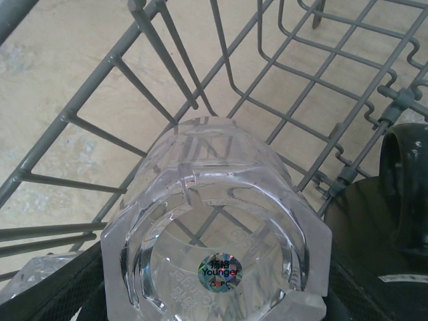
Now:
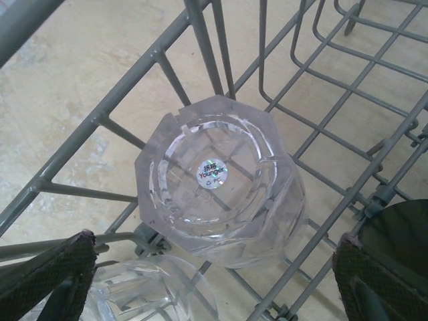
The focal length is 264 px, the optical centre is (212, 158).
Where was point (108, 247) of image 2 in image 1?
[95, 235]
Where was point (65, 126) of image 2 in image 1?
hidden
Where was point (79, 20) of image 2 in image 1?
[64, 27]
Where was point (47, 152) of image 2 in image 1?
hidden
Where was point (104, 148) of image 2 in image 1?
[93, 147]
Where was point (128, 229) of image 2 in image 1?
hidden
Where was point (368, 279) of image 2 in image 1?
on the gripper
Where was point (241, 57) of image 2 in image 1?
[217, 54]
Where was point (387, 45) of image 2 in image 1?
[346, 37]
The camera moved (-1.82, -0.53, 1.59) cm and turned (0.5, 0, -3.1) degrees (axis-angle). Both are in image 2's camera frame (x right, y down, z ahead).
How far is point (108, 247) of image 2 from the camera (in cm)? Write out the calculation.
Match in image 1: (95, 235)
Lens distortion: small
Without the rotation = (95, 235) rotated by (-0.5, 0, 3.1) degrees = (91, 231)
Disparity in x = 91 - 108 = -17 px
Pixels from centre = 91 - 212 = -121 px
Depth = (focal length × move right - pixels from centre × move ahead) / disparity = (264 × (-1.82) - (-121) × 1.59) / (-17) = (-480.48 - (-192.39)) / (-17) = -288.09 / (-17) = 16.9 cm
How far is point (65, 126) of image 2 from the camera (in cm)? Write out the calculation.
Match in image 1: hidden, so can't triangulate
Estimated depth ≈ 27.6 cm
